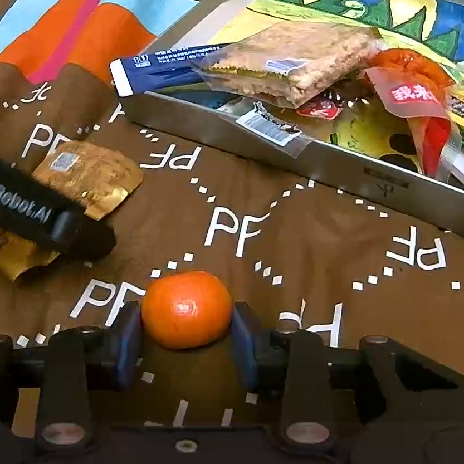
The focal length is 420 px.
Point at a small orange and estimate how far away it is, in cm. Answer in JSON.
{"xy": [186, 310], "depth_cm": 13.1}
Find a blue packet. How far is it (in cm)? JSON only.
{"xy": [164, 69], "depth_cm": 26.1}
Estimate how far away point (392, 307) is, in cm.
15.0
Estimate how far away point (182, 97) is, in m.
0.26
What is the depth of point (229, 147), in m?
0.24
